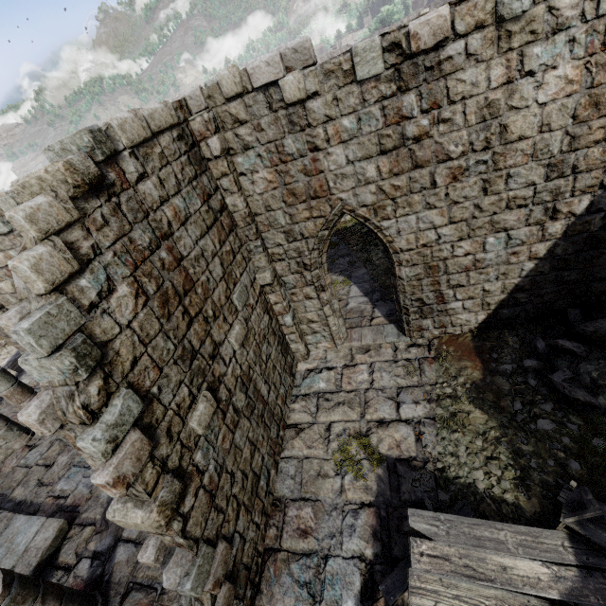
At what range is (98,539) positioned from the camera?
6.99 meters

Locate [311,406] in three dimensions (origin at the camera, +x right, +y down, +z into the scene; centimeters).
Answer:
(23, 265, 776)

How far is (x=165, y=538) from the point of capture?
421 cm

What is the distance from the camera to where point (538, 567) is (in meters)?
4.10

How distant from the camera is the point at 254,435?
243 inches

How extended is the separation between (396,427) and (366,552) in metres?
2.33

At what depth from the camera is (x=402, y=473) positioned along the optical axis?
19.5 ft

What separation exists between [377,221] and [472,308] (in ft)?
10.9

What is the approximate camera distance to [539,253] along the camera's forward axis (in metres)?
6.23

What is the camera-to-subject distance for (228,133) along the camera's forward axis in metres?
5.83

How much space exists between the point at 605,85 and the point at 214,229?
656cm

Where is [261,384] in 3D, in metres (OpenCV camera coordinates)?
(-0.93, 1.85, 6.83)

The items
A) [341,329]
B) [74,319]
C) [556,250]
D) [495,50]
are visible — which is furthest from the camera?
[341,329]

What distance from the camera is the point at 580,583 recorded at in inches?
158

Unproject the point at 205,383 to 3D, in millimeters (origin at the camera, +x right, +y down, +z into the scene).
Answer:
(-1630, 1344, 5090)

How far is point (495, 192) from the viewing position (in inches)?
222

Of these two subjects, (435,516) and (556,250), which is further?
(556,250)

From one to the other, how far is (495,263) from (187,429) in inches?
268

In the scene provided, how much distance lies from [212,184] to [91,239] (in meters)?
2.97

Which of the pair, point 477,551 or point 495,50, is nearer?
point 477,551

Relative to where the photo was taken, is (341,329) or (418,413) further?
(341,329)

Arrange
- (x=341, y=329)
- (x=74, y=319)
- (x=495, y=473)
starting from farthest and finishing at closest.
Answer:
(x=341, y=329) > (x=495, y=473) > (x=74, y=319)

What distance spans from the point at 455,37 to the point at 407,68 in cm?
71
